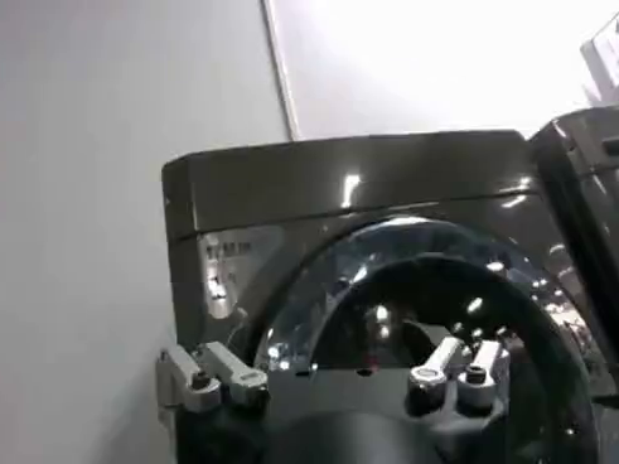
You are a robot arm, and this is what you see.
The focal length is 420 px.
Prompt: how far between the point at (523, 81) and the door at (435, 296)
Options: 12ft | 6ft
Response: 6ft

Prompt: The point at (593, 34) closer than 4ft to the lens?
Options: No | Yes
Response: No

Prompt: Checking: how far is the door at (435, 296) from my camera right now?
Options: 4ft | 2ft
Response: 2ft

